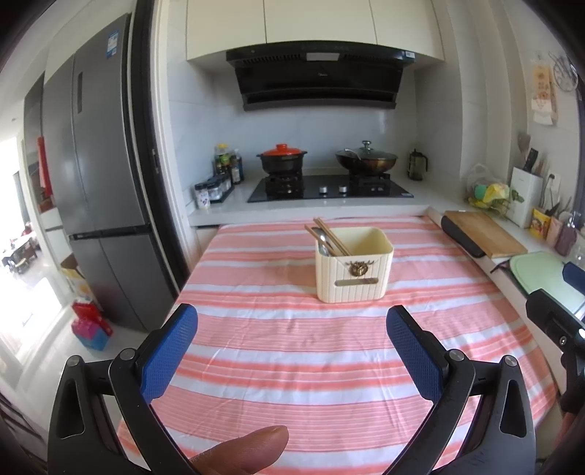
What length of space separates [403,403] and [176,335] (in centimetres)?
36.7

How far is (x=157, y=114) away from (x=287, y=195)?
2.172ft

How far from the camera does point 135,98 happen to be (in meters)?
0.57

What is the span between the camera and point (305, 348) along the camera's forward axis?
0.39 meters

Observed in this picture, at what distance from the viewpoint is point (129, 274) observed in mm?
1006

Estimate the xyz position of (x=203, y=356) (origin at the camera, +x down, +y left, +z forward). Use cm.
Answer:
(22.4, 17.0, 37.7)

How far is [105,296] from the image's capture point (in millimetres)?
1139

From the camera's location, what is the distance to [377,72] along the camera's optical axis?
35.13 inches

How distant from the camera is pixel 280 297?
522mm

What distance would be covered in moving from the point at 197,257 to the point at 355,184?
0.84 m

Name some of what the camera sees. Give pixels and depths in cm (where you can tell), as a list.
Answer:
- grey fridge [98,175]
- wok [365,159]: 93.1 cm
- red-lidded pot [282,159]: 100.9 cm
- metal spoon [323,249]
- cream ribbed utensil holder [353,272]: 44.8 cm
- pink-and-white striped cloth [293,347]: 39.7 cm

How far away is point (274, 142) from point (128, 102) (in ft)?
2.91

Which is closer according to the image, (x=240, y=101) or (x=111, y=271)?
(x=111, y=271)

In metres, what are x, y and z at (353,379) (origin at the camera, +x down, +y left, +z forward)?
(0.234, -0.106, 0.323)

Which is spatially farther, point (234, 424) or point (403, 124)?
point (403, 124)

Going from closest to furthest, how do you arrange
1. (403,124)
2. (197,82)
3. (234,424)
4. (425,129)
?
(234,424) < (197,82) < (425,129) < (403,124)

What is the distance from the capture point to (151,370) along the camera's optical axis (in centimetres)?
6.2

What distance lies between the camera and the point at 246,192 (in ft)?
3.69
